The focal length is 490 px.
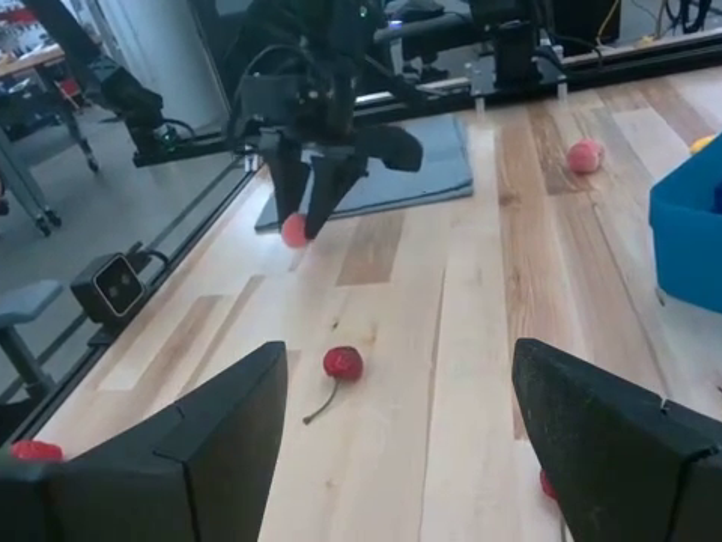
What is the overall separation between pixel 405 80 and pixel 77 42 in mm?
475

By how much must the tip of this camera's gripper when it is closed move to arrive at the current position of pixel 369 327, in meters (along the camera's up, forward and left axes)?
(-0.021, 0.237, 0.004)

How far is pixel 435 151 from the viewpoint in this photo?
0.575m

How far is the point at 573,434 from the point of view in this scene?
0.271 feet

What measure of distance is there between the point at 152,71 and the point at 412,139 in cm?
406.7

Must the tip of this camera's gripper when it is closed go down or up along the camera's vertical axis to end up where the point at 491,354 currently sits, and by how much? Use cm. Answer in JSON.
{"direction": "down", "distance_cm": 3.2}

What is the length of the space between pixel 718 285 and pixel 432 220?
230 mm

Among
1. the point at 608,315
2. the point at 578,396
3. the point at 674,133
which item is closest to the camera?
the point at 578,396

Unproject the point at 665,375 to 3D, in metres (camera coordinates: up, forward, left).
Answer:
(-0.056, 0.260, -0.162)

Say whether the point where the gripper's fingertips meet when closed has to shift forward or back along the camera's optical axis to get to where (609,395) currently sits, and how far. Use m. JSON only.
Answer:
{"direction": "back", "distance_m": 0.033}

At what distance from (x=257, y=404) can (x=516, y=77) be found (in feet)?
2.283

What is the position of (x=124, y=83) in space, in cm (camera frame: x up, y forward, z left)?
(29.7, 76.2, 37.6)

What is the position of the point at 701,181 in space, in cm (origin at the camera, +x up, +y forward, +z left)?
(5.8, 31.7, -22.1)

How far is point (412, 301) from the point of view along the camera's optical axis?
1.179 ft

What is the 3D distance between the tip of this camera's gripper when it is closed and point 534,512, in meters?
0.155

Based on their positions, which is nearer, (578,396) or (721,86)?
(578,396)

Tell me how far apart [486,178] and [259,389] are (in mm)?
455

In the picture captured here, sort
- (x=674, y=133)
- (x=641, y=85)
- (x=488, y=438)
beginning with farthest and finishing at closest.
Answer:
1. (x=641, y=85)
2. (x=674, y=133)
3. (x=488, y=438)

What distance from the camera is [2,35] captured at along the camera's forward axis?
3.319 meters

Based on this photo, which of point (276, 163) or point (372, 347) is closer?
point (372, 347)

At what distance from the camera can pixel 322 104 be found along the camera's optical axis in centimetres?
38.3

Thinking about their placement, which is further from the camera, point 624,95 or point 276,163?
point 624,95

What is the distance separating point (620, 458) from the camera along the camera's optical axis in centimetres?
7.0

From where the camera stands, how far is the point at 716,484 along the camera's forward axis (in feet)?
0.178

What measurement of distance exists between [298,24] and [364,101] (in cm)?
42.4

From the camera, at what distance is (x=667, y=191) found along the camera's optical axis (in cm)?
29.3

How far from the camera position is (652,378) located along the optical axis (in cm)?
26.0
